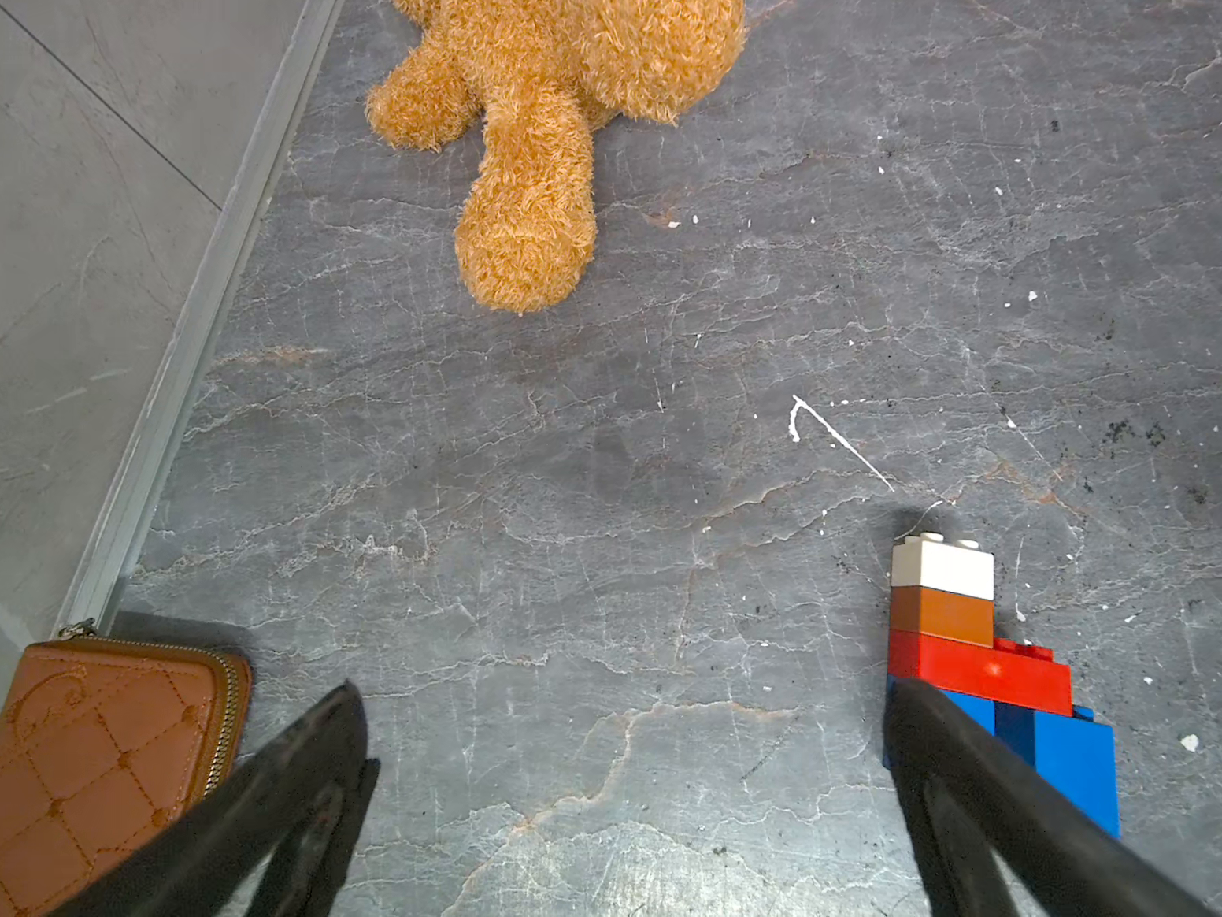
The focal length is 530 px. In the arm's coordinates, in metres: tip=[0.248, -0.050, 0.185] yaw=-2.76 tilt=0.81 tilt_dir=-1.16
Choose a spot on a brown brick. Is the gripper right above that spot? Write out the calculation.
Brown brick: pixel (942, 613)
Where the gripper would land: (642, 661)
Error right in the picture: about 0.133 m
Error up in the picture: about 0.021 m
Picture right, in the arm's axes = (cos(yaw), sin(yaw)) = (cos(-2.76), sin(-2.76)) = (-0.928, -0.372)
Picture up, in the arm's axes = (-sin(yaw), cos(yaw)) = (0.372, -0.928)
Move = error right * picture right + error up * picture up = 0.133 * (-0.928, -0.372) + 0.021 * (0.372, -0.928) = (-0.116, -0.069) m
Target = tip + move = (0.248, -0.050) + (-0.116, -0.069) = (0.132, -0.119) m
Distance to move = sqrt((-0.116)^2 + (-0.069)^2) = 0.135 m
Lined up (within 0.02 m)? 0.135 >= 0.02, so no
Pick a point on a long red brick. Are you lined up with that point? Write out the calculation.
Long red brick: pixel (976, 676)
Where the gripper would land: (642, 661)
Error right in the picture: about 0.143 m
Error up in the picture: about -0.003 m
Picture right, in the arm's axes = (cos(yaw), sin(yaw)) = (cos(-2.76), sin(-2.76)) = (-0.928, -0.372)
Picture up, in the arm's axes = (-sin(yaw), cos(yaw)) = (0.372, -0.928)
Move = error right * picture right + error up * picture up = 0.143 * (-0.928, -0.372) + (-0.003) * (0.372, -0.928) = (-0.134, -0.050) m
Target = tip + move = (0.248, -0.050) + (-0.134, -0.050) = (0.114, -0.100) m
Distance to move = sqrt((-0.134)^2 + (-0.050)^2) = 0.143 m
Lined up (within 0.02 m)? 0.143 >= 0.02, so no
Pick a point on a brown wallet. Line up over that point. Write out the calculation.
Brown wallet: pixel (88, 766)
Where the gripper would land: (642, 661)
Error right in the picture: about -0.240 m
Error up in the picture: about -0.039 m
Picture right, in the arm's axes = (cos(yaw), sin(yaw)) = (cos(-2.76), sin(-2.76)) = (-0.928, -0.372)
Picture up, in the arm's axes = (-sin(yaw), cos(yaw)) = (0.372, -0.928)
Move = error right * picture right + error up * picture up = -0.240 * (-0.928, -0.372) + (-0.039) * (0.372, -0.928) = (0.208, 0.125) m
Target = tip + move = (0.248, -0.050) + (0.208, 0.125) = (0.456, 0.075) m
Distance to move = sqrt(0.208^2 + 0.125^2) = 0.243 m
Already lined up (within 0.02 m)? 0.243 >= 0.02, so no
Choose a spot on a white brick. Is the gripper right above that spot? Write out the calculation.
White brick: pixel (945, 565)
Where the gripper would land: (642, 661)
Error right in the picture: about 0.138 m
Error up in the picture: about 0.040 m
Picture right, in the arm's axes = (cos(yaw), sin(yaw)) = (cos(-2.76), sin(-2.76)) = (-0.928, -0.372)
Picture up, in the arm's axes = (-sin(yaw), cos(yaw)) = (0.372, -0.928)
Move = error right * picture right + error up * picture up = 0.138 * (-0.928, -0.372) + 0.040 * (0.372, -0.928) = (-0.113, -0.088) m
Target = tip + move = (0.248, -0.050) + (-0.113, -0.088) = (0.135, -0.138) m
Distance to move = sqrt((-0.113)^2 + (-0.088)^2) = 0.143 m
Lined up (within 0.02 m)? 0.143 >= 0.02, so no
